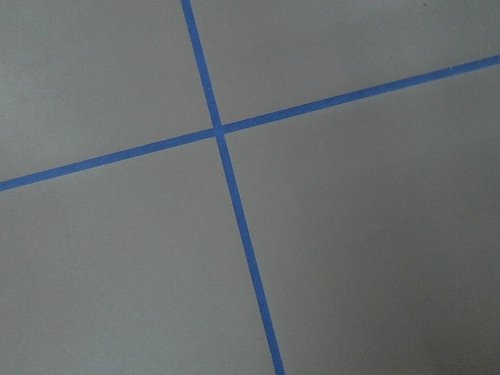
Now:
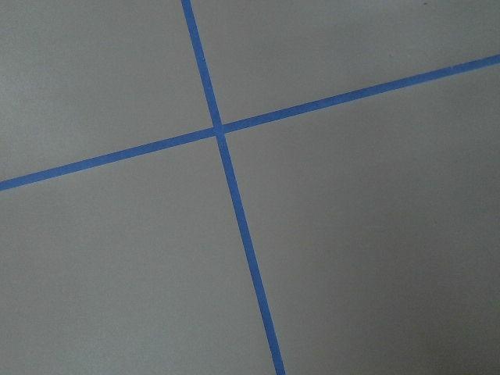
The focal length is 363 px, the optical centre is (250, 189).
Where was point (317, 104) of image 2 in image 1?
[317, 104]
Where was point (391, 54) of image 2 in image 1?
[390, 54]
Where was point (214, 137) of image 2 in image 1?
[214, 138]
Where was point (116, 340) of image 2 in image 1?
[115, 340]
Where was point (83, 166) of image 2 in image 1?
[83, 167]
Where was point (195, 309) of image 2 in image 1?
[195, 310]
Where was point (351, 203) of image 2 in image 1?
[350, 204]
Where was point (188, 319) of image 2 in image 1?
[188, 319]
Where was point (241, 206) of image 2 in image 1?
[241, 207]
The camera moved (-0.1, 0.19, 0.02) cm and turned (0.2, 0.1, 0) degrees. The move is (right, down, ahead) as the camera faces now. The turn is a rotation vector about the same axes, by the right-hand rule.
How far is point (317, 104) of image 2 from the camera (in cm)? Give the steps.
Match in image 1: (317, 104)
Lens distortion: small
Corrected for the turn = (317, 104) rotated by (-0.2, -0.1, 0) degrees = (316, 105)
Shift in x = 316 - 317 = -1 px, too small to triangulate
Depth by eye: about 40.5 cm
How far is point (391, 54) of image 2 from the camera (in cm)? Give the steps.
Match in image 1: (390, 54)
Lens distortion: small
Corrected for the turn = (390, 54) rotated by (-0.2, -0.1, 0) degrees = (389, 56)
Shift in x = 389 - 391 = -2 px, too small to triangulate
Depth by eye: about 40.4 cm
